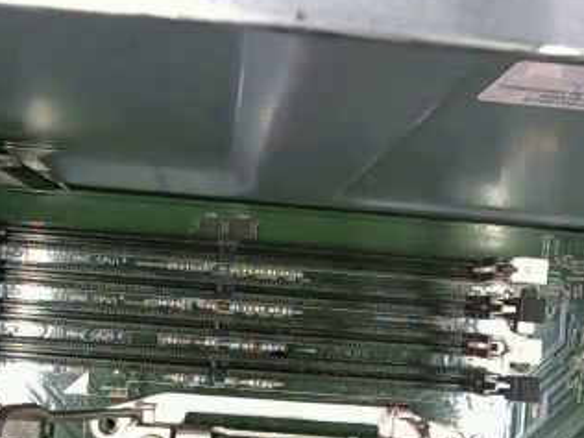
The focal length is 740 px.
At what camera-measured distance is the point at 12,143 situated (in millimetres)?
170

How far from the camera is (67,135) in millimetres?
158

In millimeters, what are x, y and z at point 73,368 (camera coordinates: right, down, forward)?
(-59, 40, 192)

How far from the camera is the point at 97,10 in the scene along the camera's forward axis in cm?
5.3

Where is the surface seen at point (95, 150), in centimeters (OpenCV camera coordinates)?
(-4.5, -1.5, 16.9)

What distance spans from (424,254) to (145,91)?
4.11 inches

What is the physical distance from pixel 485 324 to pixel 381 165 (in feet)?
0.241

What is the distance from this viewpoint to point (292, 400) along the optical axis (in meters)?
0.196

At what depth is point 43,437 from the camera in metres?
0.187

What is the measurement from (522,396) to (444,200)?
5.4 cm

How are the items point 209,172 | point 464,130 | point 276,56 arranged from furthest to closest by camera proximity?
point 209,172, point 464,130, point 276,56

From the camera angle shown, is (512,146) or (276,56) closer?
(276,56)

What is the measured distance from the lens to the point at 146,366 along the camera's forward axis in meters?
0.194

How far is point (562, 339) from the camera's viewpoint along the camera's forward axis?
20.8cm

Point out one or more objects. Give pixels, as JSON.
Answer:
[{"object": "wire lever", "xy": [65, 413]}]

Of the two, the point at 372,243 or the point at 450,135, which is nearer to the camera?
the point at 450,135

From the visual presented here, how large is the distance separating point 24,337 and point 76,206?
3.8 cm

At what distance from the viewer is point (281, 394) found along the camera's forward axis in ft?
0.644
